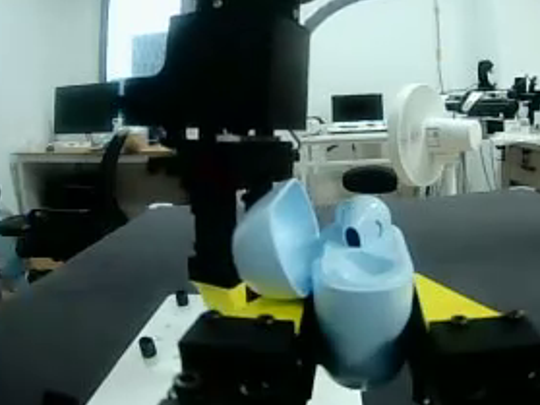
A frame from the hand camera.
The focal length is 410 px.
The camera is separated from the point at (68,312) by 33.3 cm.
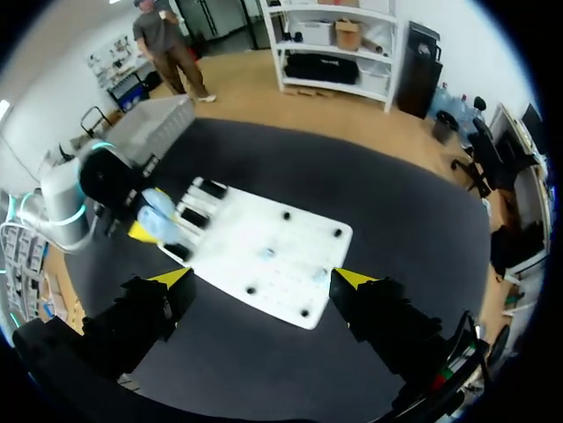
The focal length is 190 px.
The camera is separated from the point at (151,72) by 251.8 cm.
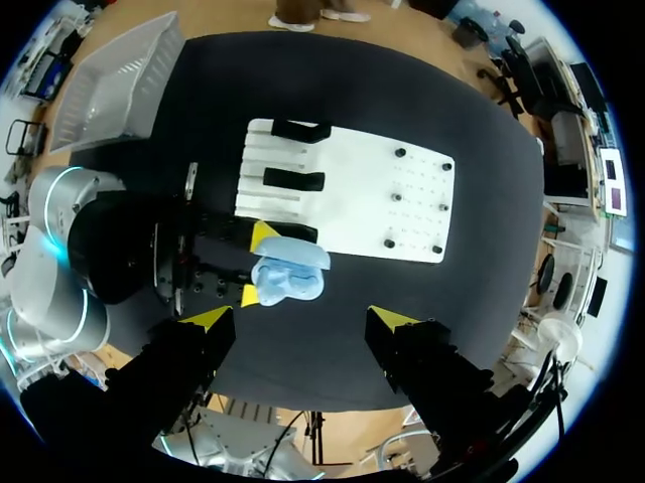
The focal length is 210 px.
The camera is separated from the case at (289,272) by 13.7 cm.
